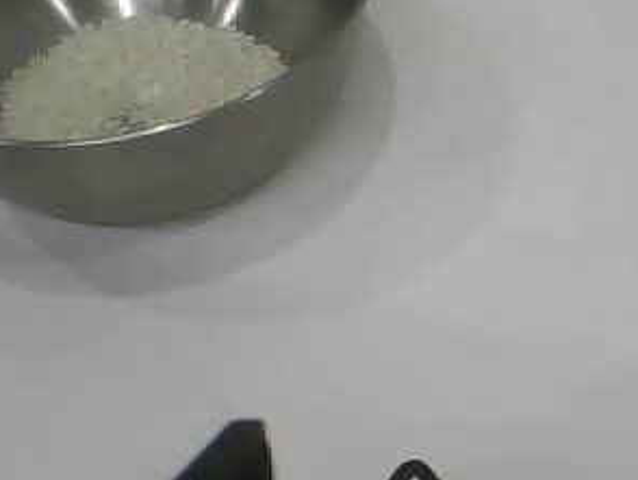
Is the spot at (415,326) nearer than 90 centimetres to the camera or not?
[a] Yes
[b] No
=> [a]
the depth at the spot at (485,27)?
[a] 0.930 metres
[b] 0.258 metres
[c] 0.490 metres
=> [c]
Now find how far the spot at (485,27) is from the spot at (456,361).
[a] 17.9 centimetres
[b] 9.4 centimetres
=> [a]
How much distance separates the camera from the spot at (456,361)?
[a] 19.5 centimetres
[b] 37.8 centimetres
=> [b]
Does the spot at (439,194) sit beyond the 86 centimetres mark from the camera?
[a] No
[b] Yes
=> [a]
